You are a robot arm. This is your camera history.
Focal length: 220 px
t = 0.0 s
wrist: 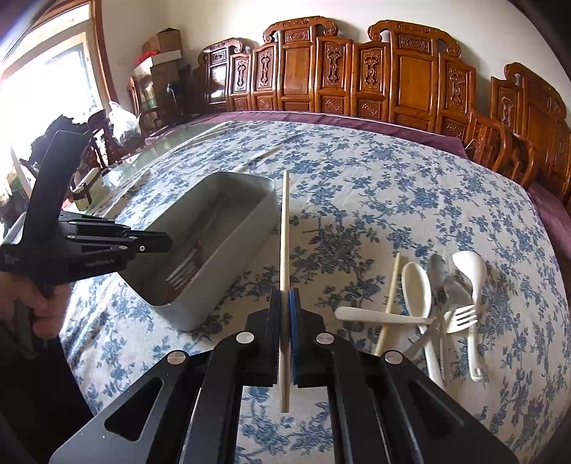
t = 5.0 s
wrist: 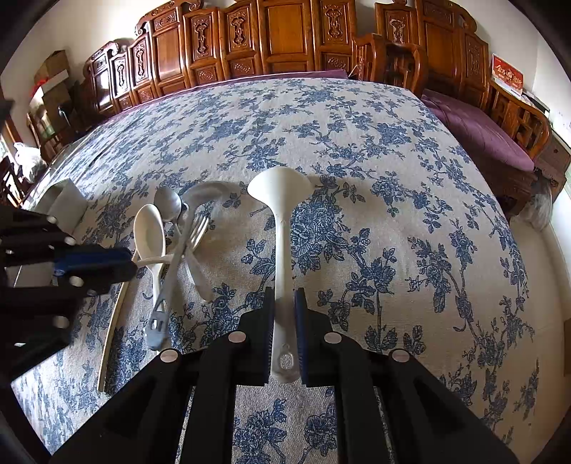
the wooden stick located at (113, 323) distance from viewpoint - 130 mm
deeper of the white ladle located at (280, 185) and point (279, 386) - the white ladle located at (280, 185)
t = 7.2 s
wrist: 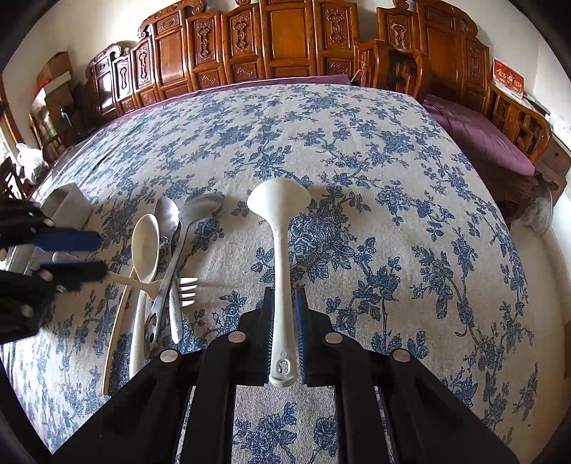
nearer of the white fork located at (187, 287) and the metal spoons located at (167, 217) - the white fork
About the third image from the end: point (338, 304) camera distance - 205 mm
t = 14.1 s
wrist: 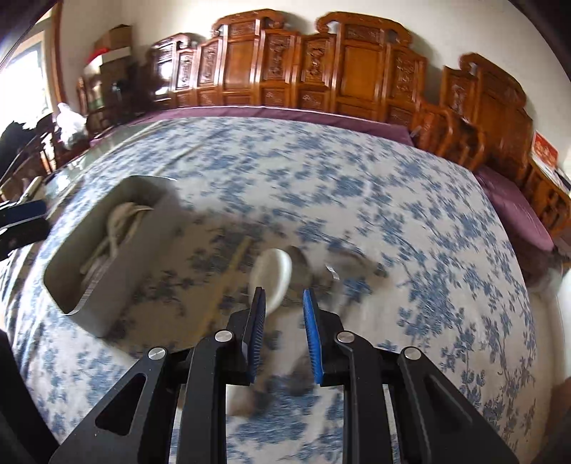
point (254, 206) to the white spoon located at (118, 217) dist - 191 mm
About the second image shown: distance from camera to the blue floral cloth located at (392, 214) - 167 mm
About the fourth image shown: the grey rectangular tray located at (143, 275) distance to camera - 207 mm
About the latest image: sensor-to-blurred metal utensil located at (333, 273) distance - 220 mm
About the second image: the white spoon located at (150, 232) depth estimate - 163 mm
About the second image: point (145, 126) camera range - 368 mm
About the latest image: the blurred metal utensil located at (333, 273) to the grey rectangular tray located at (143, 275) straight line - 208 mm
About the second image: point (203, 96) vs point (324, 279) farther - point (203, 96)
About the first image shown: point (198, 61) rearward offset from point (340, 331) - 1146 mm
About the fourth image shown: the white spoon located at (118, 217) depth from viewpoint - 231 mm
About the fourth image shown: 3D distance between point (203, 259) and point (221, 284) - 41 mm
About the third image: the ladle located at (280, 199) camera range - 164 mm
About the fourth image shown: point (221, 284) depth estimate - 210 mm
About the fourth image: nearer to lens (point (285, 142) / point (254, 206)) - point (254, 206)
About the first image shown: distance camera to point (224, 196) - 335 mm
